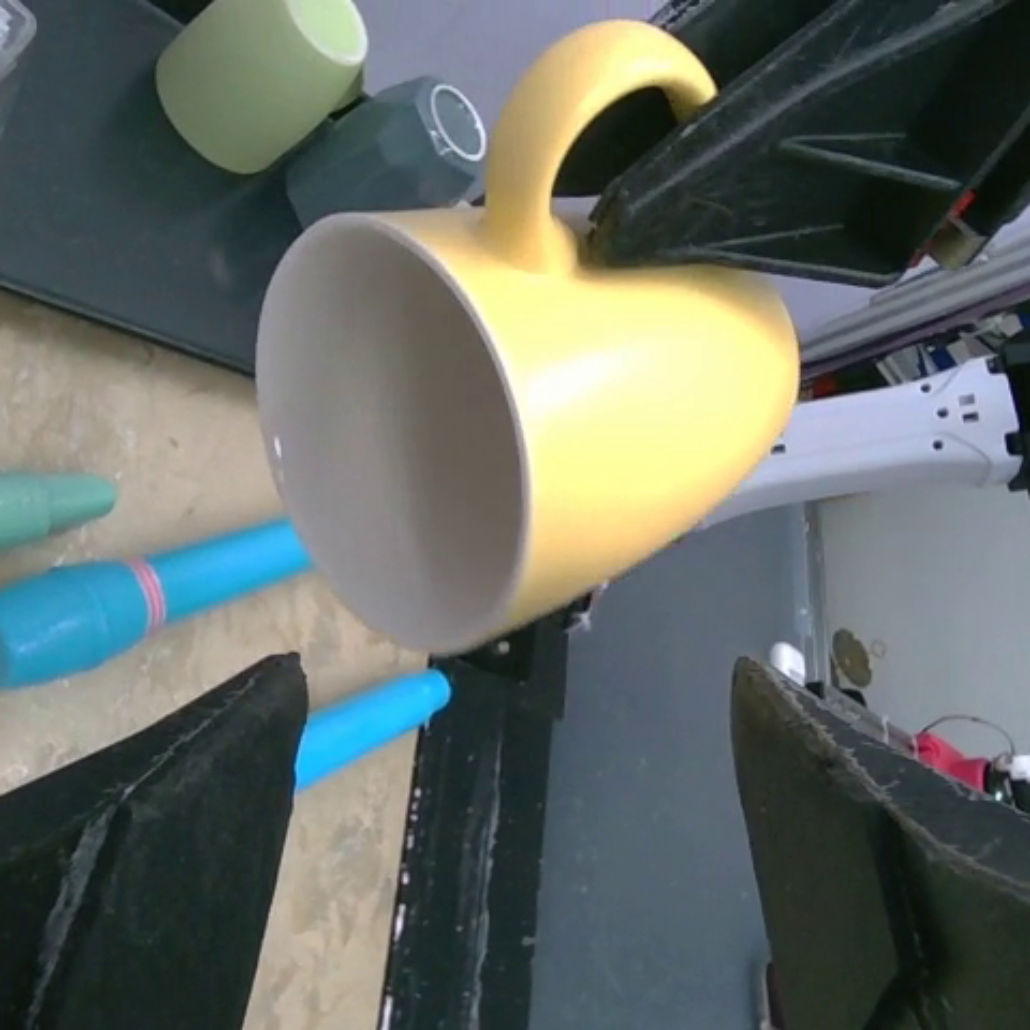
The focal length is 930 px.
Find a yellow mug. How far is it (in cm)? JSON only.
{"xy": [528, 402], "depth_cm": 13.7}
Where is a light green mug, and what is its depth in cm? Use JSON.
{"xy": [258, 69], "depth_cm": 48.5}
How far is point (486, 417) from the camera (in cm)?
17.8
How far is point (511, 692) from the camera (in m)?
0.615
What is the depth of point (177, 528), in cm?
45.9
